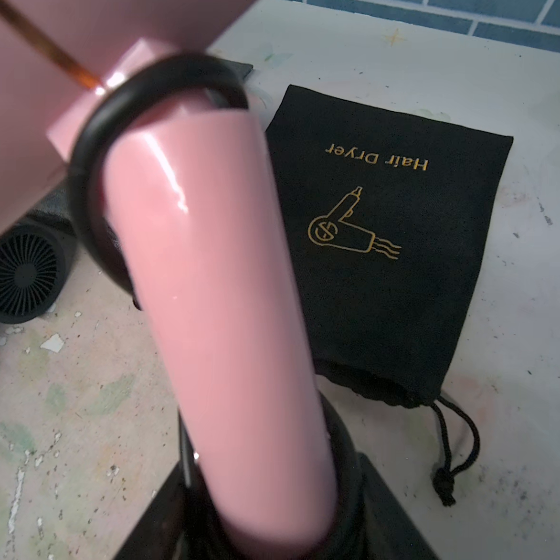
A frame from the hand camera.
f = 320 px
How far would my fingertips travel in a straight line to get to the dark teal hair dryer at (18, 274)? Answer: 8.8 inches
